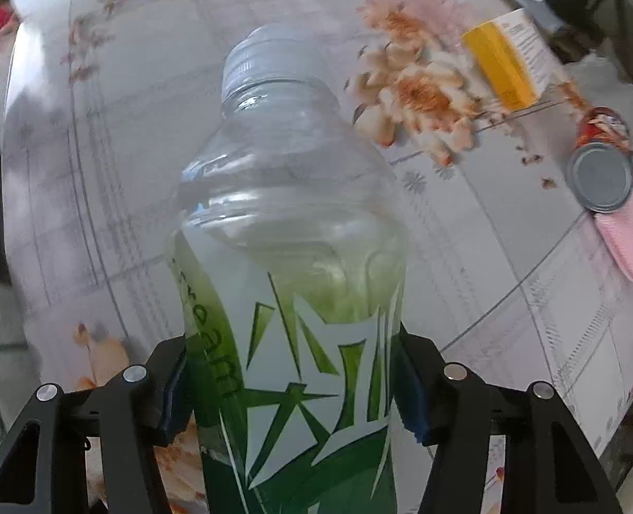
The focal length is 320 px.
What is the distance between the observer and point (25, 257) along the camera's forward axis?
12.2 centimetres

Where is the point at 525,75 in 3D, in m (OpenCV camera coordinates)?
(0.175, -0.142, 0.191)

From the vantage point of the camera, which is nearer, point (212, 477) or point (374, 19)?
point (212, 477)

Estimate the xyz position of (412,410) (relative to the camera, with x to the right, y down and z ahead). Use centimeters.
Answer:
(2.7, 4.2, 7.9)

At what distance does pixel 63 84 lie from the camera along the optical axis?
0.145 metres

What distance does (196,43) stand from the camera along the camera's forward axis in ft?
0.551

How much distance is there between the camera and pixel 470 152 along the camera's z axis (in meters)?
0.185

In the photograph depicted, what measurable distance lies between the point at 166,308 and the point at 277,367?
8.2cm

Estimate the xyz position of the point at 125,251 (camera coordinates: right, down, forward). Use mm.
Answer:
(-90, -1, 134)

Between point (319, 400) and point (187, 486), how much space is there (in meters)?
0.099

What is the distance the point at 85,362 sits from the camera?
0.118 meters

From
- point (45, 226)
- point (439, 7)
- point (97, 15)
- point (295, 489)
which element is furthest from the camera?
point (439, 7)

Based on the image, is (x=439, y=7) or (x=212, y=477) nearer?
(x=212, y=477)

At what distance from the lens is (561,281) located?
180mm

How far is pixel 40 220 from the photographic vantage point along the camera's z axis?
12.8 centimetres

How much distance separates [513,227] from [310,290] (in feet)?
0.544

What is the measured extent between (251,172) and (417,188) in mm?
113

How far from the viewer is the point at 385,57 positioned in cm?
19.1

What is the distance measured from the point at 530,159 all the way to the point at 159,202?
0.256 meters

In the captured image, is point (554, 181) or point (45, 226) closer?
point (45, 226)

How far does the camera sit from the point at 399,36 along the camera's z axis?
20.1 centimetres

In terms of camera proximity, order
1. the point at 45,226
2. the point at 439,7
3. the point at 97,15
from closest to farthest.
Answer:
the point at 45,226 → the point at 97,15 → the point at 439,7

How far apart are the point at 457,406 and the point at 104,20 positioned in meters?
0.312
